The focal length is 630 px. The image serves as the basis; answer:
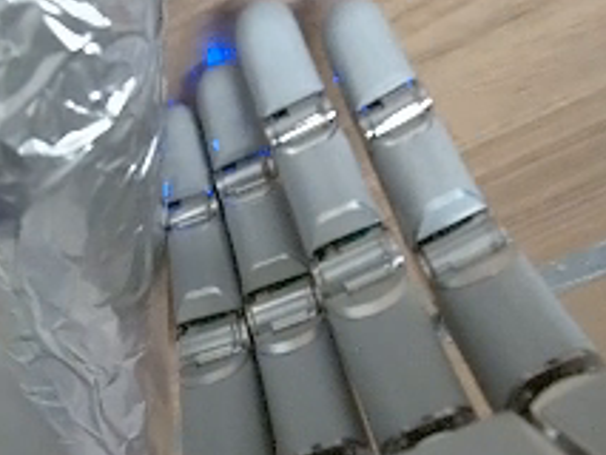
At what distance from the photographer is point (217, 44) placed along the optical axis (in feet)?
0.485

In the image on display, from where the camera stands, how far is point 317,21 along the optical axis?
15.4 cm

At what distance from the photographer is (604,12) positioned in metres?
0.180

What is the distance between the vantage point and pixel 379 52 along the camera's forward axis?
0.129 m

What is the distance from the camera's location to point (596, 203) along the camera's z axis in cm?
22.1

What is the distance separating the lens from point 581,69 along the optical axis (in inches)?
7.40

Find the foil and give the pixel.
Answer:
(27, 32)

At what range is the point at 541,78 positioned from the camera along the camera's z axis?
185mm
